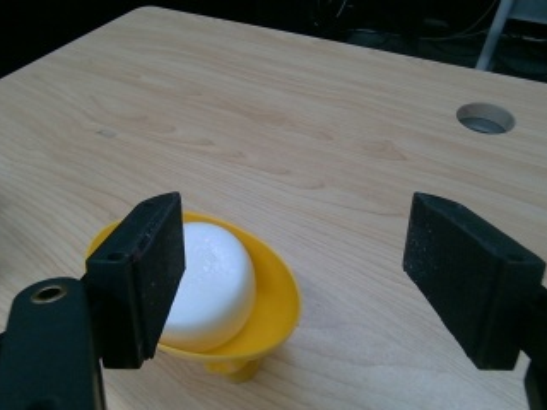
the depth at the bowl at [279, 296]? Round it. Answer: 0.19 metres
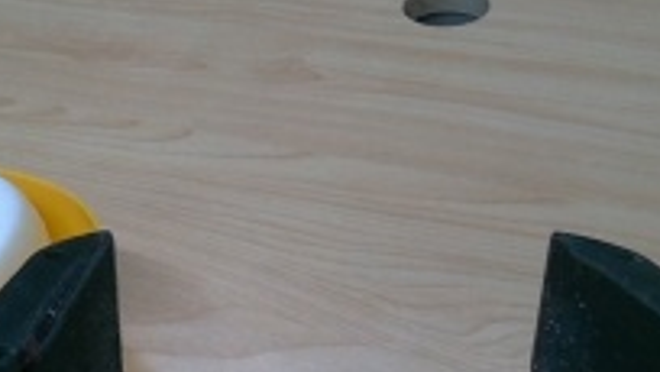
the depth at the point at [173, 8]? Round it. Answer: 0.46 metres
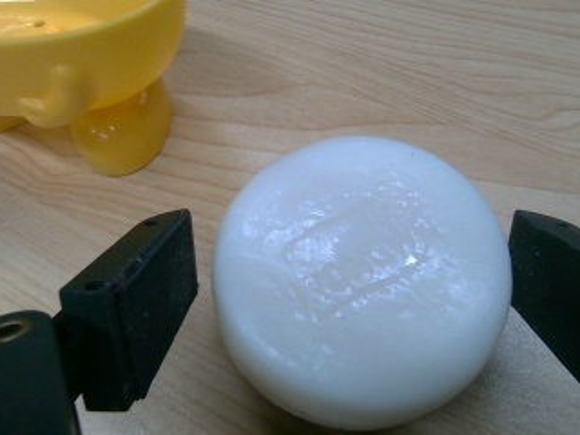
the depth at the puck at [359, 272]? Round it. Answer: 0.08 metres
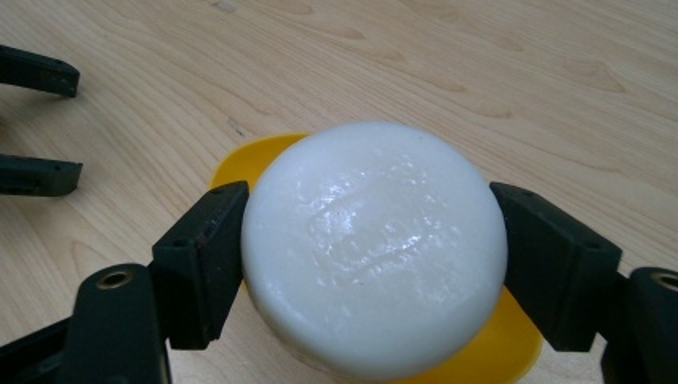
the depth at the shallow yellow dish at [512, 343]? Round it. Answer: 0.11 metres
